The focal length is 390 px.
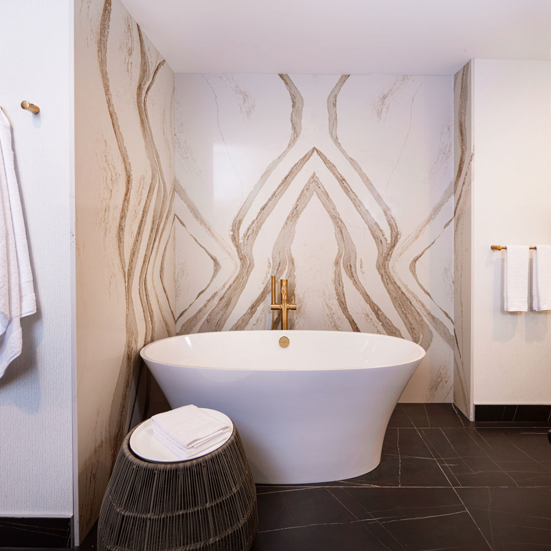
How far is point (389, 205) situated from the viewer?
2840 mm

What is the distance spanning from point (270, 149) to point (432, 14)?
1.25 meters

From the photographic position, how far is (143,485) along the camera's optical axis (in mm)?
1243

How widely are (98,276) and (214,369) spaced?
65 cm

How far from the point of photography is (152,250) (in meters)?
2.43

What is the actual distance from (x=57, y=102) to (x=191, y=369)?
1212mm

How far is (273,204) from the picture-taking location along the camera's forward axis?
2848 mm

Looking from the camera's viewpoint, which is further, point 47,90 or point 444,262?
point 444,262

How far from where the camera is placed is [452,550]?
1.45m

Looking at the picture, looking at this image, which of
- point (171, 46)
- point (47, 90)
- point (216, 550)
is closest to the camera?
point (216, 550)

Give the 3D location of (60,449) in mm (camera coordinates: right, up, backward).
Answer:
(-828, -669, -1506)

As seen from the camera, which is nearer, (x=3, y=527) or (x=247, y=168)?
(x=3, y=527)

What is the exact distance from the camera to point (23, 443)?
151 centimetres

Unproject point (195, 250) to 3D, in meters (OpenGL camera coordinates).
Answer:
(-0.59, 0.18, -2.87)

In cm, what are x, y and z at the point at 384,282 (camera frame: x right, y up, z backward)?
(80, -5, -286)

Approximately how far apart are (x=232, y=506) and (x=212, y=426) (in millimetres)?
265

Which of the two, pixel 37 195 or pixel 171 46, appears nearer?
pixel 37 195

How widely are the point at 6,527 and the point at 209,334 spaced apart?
4.43 feet

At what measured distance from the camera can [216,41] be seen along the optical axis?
234 cm

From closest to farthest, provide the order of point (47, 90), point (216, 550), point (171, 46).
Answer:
point (216, 550)
point (47, 90)
point (171, 46)

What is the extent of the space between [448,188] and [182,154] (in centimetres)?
194

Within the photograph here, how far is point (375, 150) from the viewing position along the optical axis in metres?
2.82

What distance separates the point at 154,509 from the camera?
1.23 m
